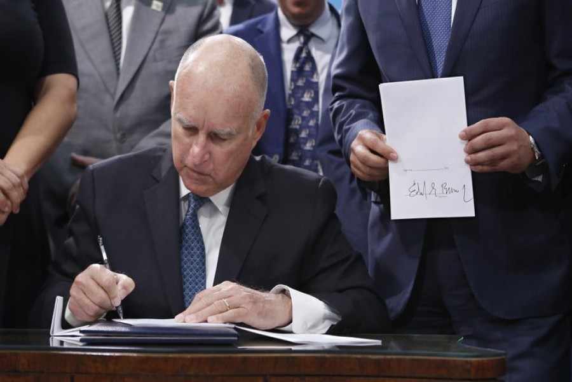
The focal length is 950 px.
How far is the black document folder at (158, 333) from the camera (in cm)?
187.7
